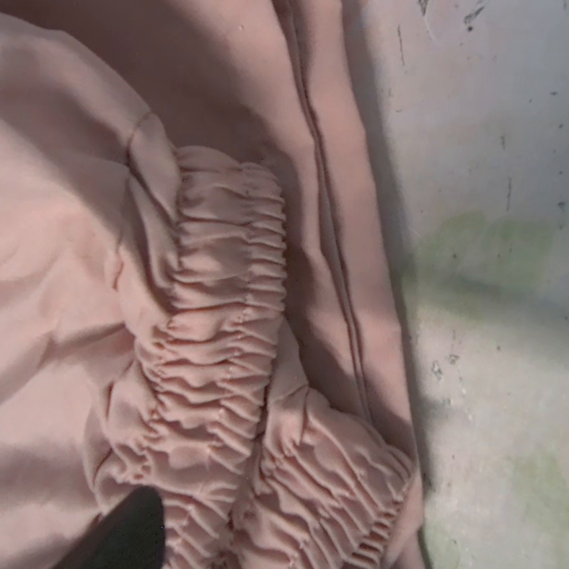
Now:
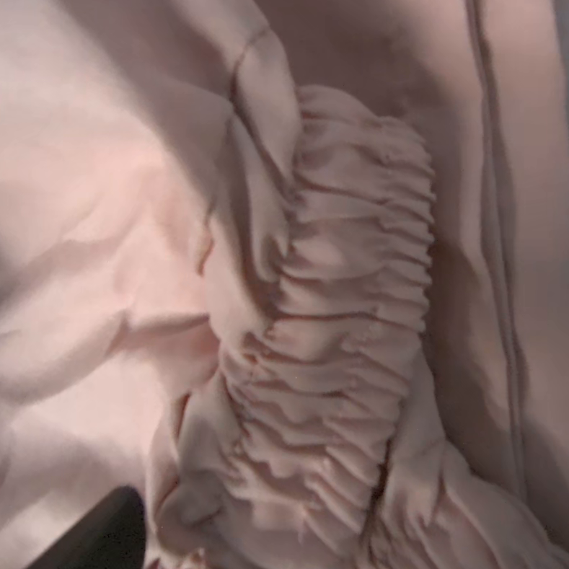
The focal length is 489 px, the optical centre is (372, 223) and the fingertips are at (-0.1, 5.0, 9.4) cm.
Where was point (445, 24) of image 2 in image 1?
[284, 98]
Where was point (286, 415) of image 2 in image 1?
[190, 383]
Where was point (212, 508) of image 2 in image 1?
[138, 464]
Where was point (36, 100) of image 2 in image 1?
out of view
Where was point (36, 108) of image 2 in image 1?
out of view
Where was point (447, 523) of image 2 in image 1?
[311, 440]
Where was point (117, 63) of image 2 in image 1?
[41, 150]
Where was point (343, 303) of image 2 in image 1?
[223, 296]
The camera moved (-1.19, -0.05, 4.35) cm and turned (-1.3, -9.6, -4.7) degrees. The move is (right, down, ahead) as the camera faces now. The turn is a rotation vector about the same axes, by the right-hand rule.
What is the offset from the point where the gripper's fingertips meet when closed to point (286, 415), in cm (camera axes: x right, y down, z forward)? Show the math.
Same point in image 1: (190, 383)
Lens distortion: small
Corrected for the turn = (190, 383) rotated by (1.3, 9.6, 4.7) degrees = (268, 352)
Shift in y = 352 - 415 = -63 px
Pixels from centre = 352 - 223 = 129 px
Depth = (focal length * move down - pixels from centre * move ahead) / shift = (489 * (-0.05) - 129 * 4.35) / (-63) = (-24.45 - 561.15) / (-63) = -585.6 / (-63) = 9.3 cm
Right of the camera: about -1.6 cm
Down from the camera: about 3.4 cm
Offset = (right, down, depth) - fingertips = (-1.6, 3.4, 9.3) - (-0.1, 5.0, 9.4) = (-1.5, -1.6, -0.1) cm
Would the fingertips close on that exact spot? maybe
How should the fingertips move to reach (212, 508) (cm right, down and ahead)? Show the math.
Same point in image 1: (138, 464)
Lens distortion: small
Corrected for the turn = (138, 464) rotated by (1.3, 9.6, 4.7) degrees = (217, 420)
Shift in y = 420 - 508 = -88 px
Pixels from centre = 420 - 223 = 197 px
Depth = (focal length * move down - pixels from centre * move ahead) / shift = (489 * (-0.05) - 197 * 4.35) / (-88) = (-24.45 - 856.95) / (-88) = -881.4 / (-88) = 10.0 cm
Right of the camera: about -3.3 cm
Down from the camera: about 5.5 cm
Offset = (right, down, depth) - fingertips = (-3.3, 5.5, 10.0) - (-0.1, 5.0, 9.4) = (-3.2, 0.5, 0.6) cm
Would the fingertips close on that exact spot? maybe
